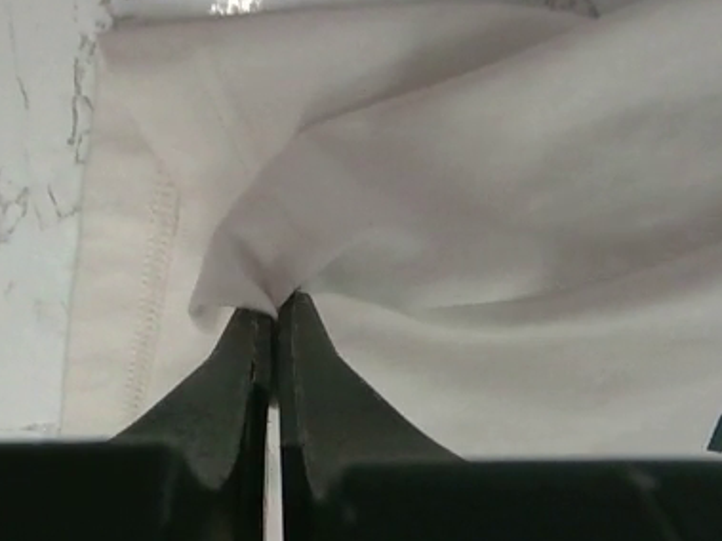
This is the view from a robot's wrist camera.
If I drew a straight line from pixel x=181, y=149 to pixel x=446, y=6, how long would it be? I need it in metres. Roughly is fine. Looks like 0.07 m.
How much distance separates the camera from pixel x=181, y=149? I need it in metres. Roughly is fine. Around 0.18 m.
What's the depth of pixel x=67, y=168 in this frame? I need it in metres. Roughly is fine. 0.19 m from the camera.
